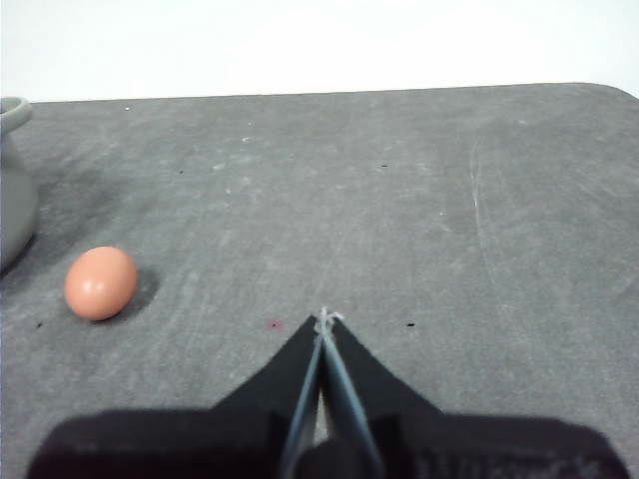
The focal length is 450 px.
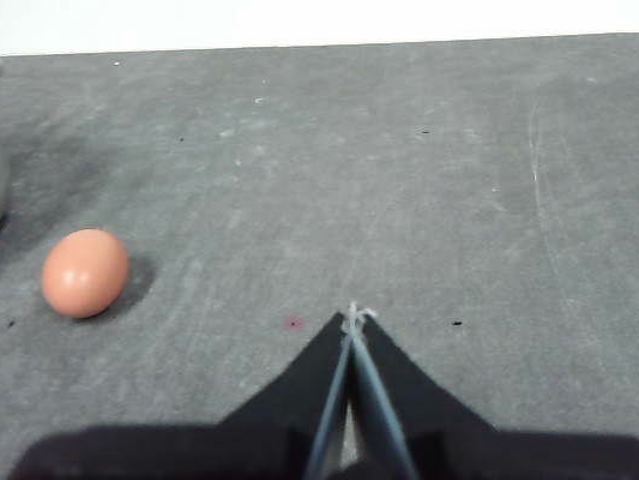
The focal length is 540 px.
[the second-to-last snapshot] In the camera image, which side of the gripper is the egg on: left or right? Left
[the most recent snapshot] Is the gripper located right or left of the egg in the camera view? Right
